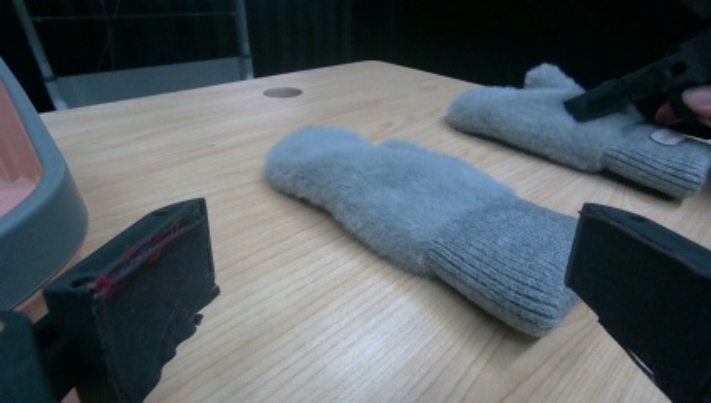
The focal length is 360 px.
In this picture, how far from the camera is point column 284, row 256?
Answer:
20 cm
Does the gap between the lens and point column 592, row 109 exceed 20 cm? True or false?
Answer:
True
I'd like to know which is nearer the camera: point column 270, row 128 or point column 401, row 272.
Answer:
Point column 401, row 272
Please tell me the depth of point column 591, row 313 as seen from the camera.
Answer:
17 cm
Tell me how far into the scene point column 443, row 247 sits, measured from the camera.
Answer:
17 cm
Tell me the distance between the camera and point column 160, row 204.
Answer:
24 cm
How long would a straight line from point column 592, row 109 to point column 160, row 204 be?
Answer:
33 cm
